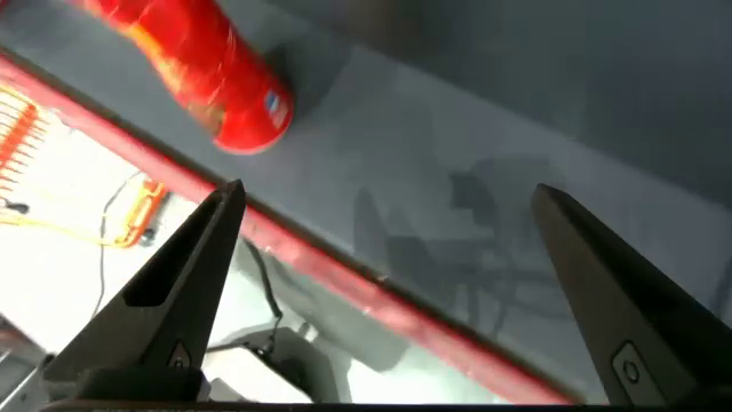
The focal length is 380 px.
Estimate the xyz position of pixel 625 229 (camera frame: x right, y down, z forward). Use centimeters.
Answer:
(17.3, 1.6, 24.6)

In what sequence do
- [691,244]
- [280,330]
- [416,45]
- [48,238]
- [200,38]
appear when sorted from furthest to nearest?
[48,238], [280,330], [416,45], [691,244], [200,38]

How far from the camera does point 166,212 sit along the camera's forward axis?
4.040 feet

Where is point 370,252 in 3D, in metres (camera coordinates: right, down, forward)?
(0.004, 0.033, 0.257)

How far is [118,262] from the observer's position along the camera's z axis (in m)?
1.215

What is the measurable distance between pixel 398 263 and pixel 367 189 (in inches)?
2.28

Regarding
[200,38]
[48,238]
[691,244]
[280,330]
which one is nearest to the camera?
[200,38]

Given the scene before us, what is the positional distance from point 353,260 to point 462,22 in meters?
0.203

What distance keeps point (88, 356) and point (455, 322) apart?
211 millimetres

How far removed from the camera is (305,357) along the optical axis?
96.2 cm

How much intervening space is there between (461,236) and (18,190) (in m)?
1.658

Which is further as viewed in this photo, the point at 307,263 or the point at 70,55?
the point at 70,55

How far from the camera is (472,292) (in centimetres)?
24.4

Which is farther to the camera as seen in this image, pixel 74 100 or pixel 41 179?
pixel 41 179

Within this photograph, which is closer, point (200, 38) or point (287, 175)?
point (200, 38)

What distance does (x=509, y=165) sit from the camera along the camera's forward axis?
0.266 meters

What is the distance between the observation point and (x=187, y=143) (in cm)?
29.3

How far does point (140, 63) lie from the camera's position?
31.6 centimetres

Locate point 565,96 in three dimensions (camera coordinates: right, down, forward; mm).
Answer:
(148, -80, 273)

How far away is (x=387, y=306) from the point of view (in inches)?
9.83

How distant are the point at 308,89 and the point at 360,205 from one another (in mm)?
107

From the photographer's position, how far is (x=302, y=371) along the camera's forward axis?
0.955 metres
